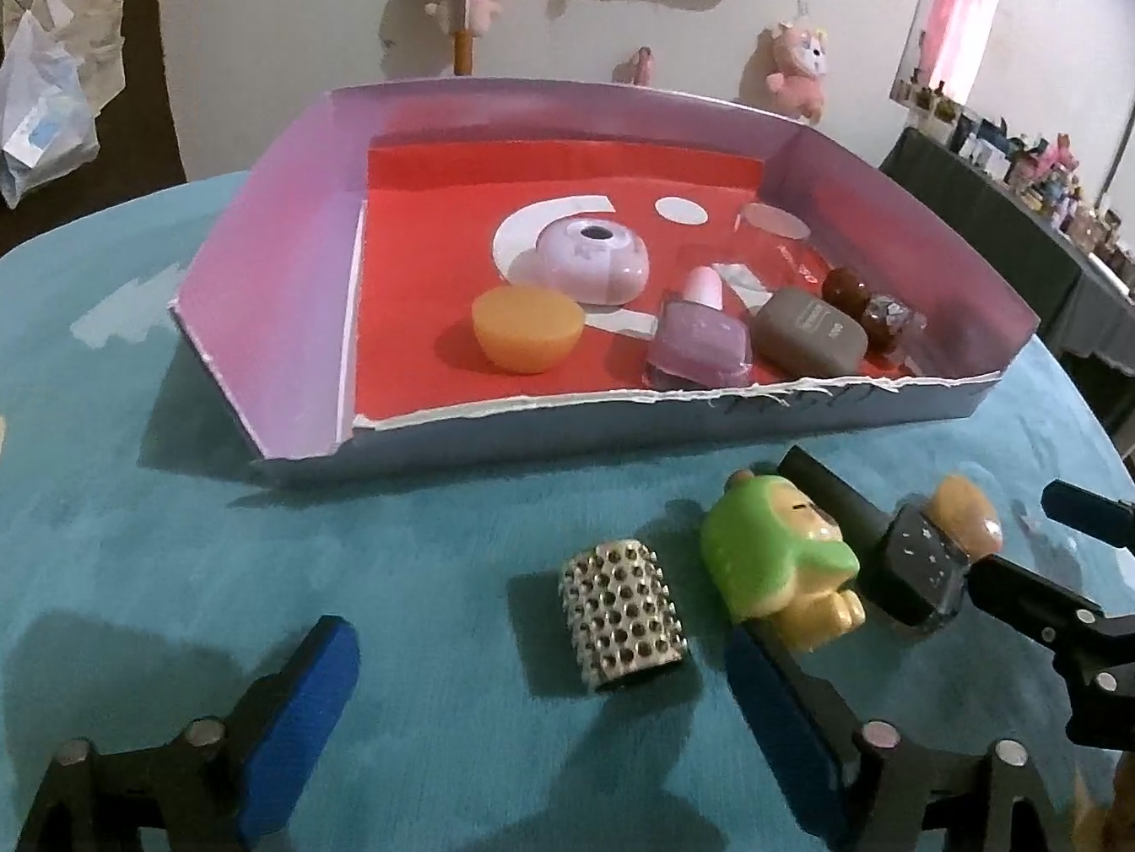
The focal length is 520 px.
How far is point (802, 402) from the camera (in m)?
0.138
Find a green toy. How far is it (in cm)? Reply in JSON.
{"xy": [780, 563], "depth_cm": 10.6}
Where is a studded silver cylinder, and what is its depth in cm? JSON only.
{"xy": [626, 628], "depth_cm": 10.5}
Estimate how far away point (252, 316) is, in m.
0.122
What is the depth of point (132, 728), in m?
0.094
